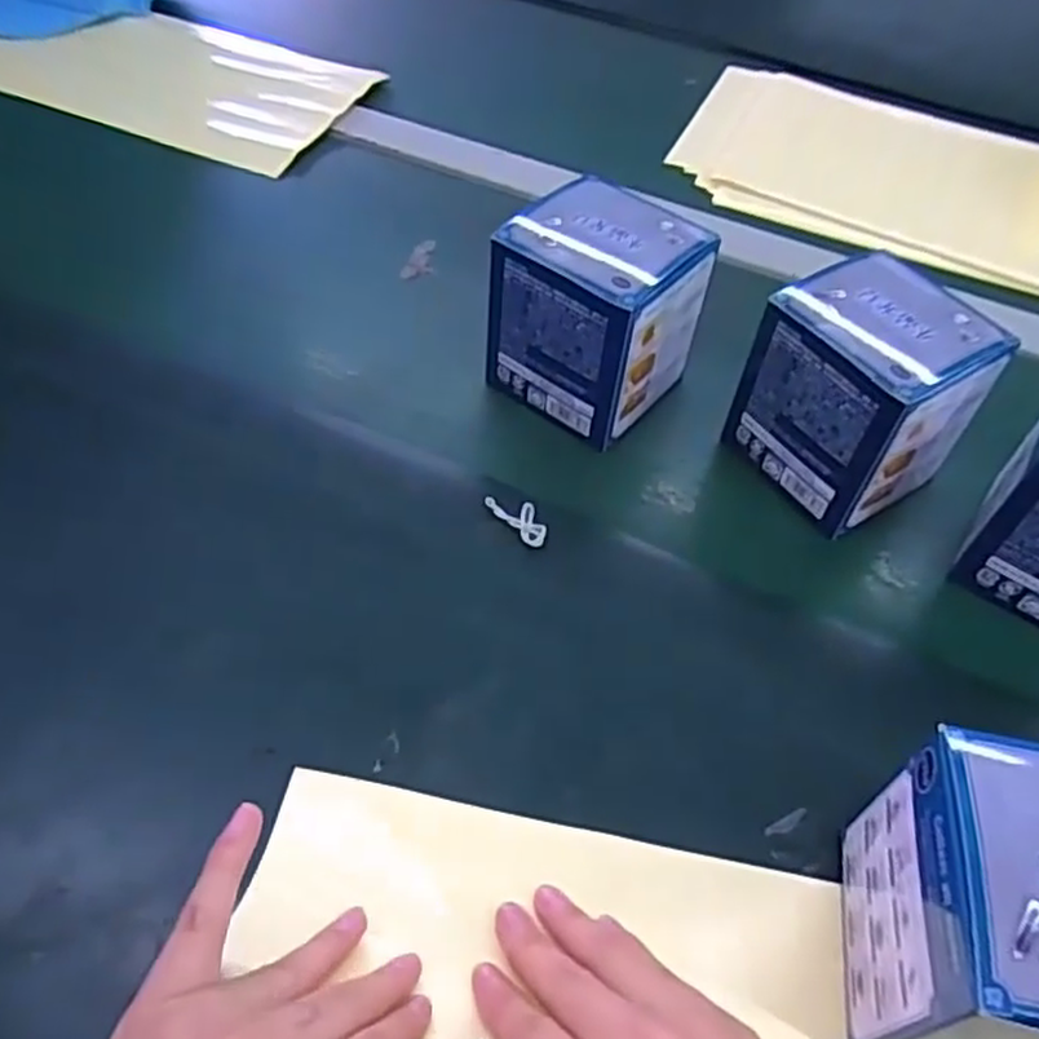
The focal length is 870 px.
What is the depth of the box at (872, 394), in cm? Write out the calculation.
Edges: (936, 282), (788, 495)
Actual size ≈ 12.6 cm
Size in pixels = sqrt((936 - 788)^2 + (495 - 282)^2) = 259 px
Depth = focal length * actual size / size in pixels = 870 * 12.6 / 259 = 42.3 cm
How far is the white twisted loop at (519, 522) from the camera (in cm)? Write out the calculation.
Edges: (488, 495), (543, 546)
Actual size ≈ 3.5 cm
Size in pixels = sqrt((543 - 488)^2 + (546 - 495)^2) = 75 px
Depth = focal length * actual size / size in pixels = 870 * 3.5 / 75 = 40.6 cm
